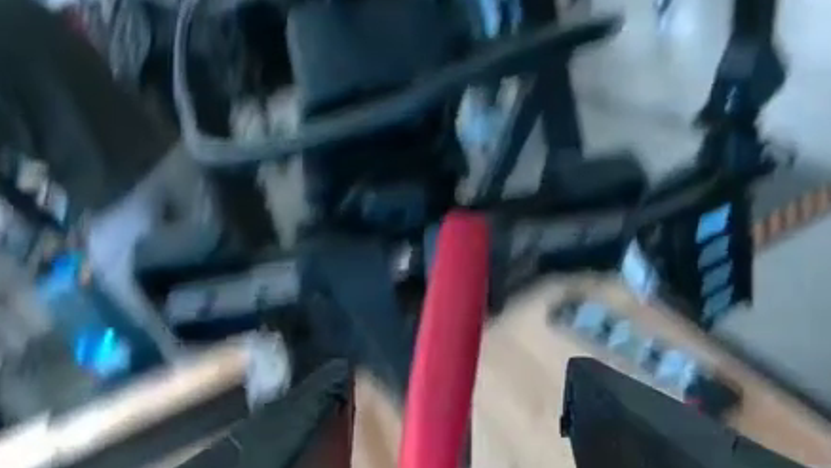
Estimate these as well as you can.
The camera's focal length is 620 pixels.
**Give me the range from the camera to the red handle at (438,370).**
0.13 m

